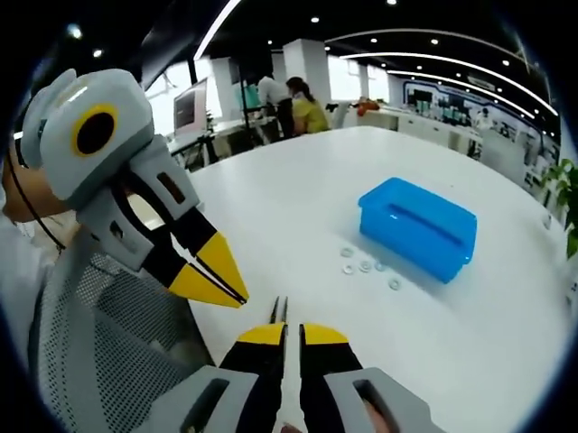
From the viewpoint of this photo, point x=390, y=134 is 0.802 meters away.
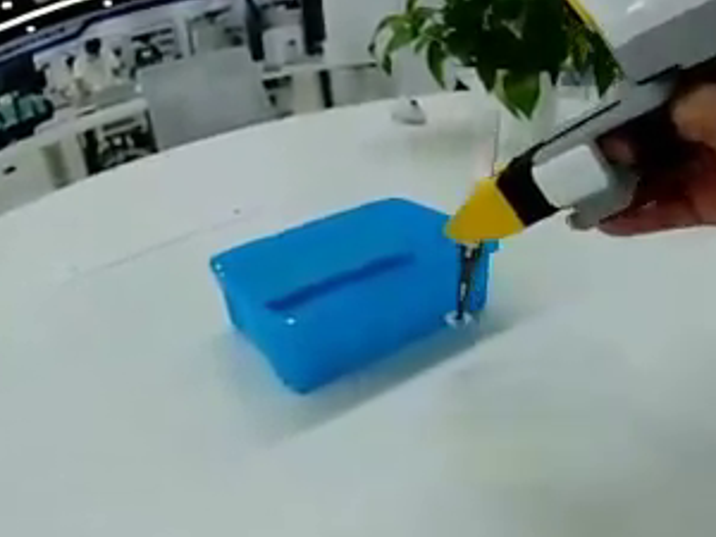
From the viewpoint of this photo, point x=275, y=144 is 0.903 meters away.
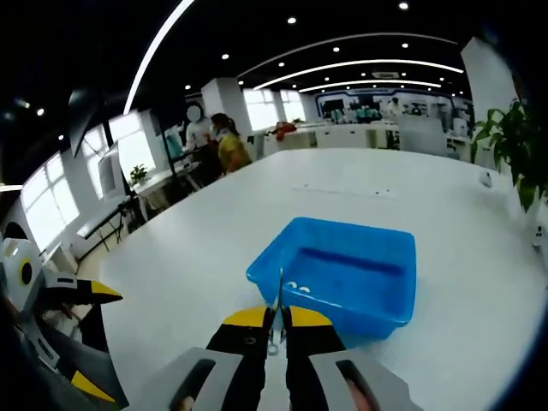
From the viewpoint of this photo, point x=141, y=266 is 0.318 meters away.
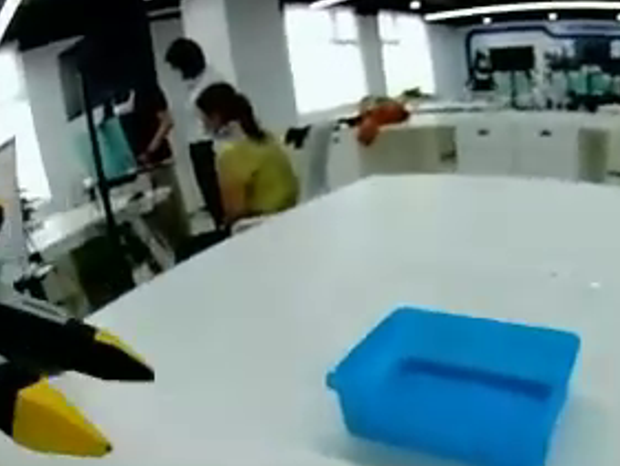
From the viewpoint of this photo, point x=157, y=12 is 4.492 meters away.
